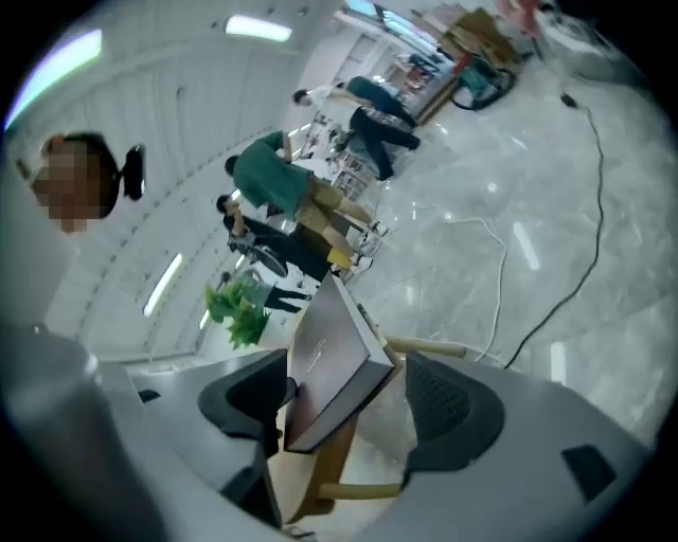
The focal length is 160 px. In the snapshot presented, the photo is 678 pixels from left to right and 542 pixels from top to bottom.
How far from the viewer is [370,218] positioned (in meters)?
1.390

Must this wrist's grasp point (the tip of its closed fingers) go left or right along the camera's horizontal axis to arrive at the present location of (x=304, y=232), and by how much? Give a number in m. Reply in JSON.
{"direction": "left", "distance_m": 0.398}

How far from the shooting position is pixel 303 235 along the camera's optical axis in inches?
70.35

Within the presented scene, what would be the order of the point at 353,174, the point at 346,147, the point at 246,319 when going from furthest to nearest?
the point at 353,174
the point at 346,147
the point at 246,319

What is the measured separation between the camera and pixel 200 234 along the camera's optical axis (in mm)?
2914

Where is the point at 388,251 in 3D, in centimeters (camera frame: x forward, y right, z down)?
(119.5, 36.5, -16.0)

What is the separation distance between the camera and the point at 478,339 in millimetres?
368

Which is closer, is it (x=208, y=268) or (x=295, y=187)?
(x=295, y=187)

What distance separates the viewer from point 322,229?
1312 millimetres

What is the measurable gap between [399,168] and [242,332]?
2549 mm

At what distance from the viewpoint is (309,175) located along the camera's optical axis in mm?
1147

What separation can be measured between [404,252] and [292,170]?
1021 mm

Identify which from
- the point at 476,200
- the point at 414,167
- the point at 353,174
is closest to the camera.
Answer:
the point at 476,200

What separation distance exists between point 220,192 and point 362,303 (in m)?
3.877

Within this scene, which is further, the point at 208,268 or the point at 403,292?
the point at 208,268

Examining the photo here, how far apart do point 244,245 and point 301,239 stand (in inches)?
24.91

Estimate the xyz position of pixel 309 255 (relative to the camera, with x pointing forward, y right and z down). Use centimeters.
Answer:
(177.6, -34.6, -18.7)

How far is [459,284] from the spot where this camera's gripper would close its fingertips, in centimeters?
61.7

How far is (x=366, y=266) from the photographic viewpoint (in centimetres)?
138.8

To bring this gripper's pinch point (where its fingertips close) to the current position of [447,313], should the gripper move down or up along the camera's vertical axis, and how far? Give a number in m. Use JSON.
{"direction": "down", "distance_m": 0.100}

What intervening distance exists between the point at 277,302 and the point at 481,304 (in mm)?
2931

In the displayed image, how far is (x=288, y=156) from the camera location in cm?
112.1

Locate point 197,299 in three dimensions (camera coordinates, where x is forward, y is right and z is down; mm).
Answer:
(3852, -4311, 809)

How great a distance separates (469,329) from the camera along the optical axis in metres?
0.409

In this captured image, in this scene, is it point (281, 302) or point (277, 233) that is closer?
point (277, 233)

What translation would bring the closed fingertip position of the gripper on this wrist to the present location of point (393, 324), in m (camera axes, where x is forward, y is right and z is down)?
(0.657, 0.273, 0.210)

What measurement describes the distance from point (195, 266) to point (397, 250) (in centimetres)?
430.9
